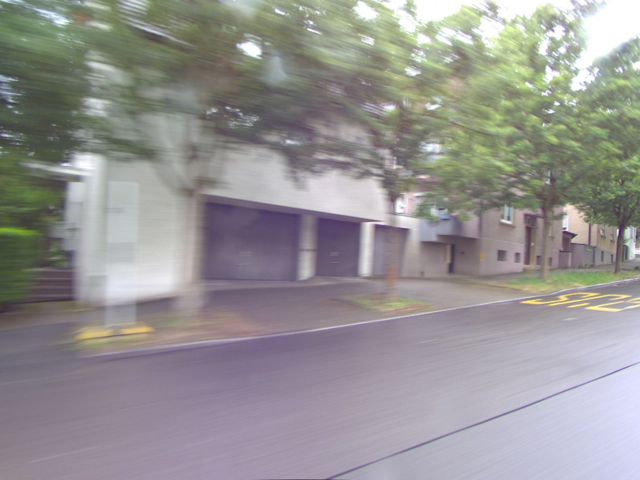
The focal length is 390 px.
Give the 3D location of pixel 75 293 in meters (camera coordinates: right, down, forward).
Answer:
(-6.64, 1.38, 10.43)

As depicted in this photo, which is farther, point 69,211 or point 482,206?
point 482,206

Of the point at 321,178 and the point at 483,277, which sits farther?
the point at 483,277

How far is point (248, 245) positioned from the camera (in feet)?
44.6

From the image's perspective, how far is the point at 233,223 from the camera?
13.2 meters

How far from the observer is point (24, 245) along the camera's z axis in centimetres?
850

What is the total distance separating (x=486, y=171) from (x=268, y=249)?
7.58m

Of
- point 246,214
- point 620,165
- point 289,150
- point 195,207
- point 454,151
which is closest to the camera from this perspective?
point 195,207

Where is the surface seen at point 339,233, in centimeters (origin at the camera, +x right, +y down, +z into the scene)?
(78, -28, 1609)

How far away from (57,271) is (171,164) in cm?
450

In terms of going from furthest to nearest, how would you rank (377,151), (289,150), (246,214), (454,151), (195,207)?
(246,214)
(454,151)
(377,151)
(289,150)
(195,207)

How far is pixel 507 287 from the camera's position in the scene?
1394 centimetres

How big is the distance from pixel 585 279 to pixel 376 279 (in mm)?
9004

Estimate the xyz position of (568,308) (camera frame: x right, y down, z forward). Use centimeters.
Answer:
(598, 159, 973)

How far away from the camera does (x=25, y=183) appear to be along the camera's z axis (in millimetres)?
14472

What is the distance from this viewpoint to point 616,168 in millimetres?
17543

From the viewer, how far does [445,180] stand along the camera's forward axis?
1347 cm

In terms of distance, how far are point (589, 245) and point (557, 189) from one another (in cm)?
1889

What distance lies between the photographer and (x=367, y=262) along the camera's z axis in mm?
16683

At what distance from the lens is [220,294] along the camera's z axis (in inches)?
402

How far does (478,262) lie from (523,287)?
2107 millimetres

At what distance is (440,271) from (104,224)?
14.4m

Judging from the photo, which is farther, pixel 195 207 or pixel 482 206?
pixel 482 206
